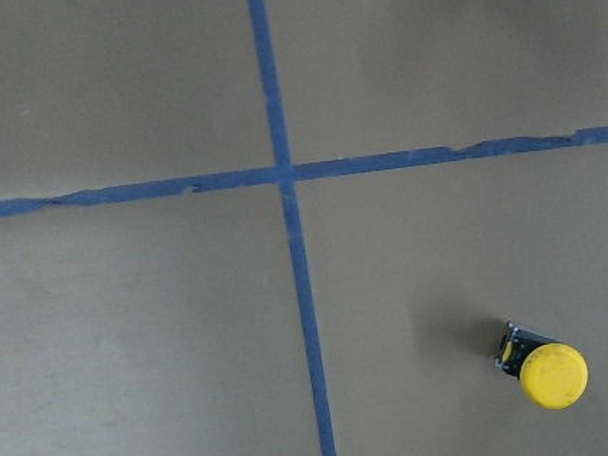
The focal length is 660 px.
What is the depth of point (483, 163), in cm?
41.8
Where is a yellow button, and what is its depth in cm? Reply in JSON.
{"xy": [553, 372], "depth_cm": 36.7}
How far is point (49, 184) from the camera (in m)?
0.406
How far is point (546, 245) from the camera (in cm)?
43.3
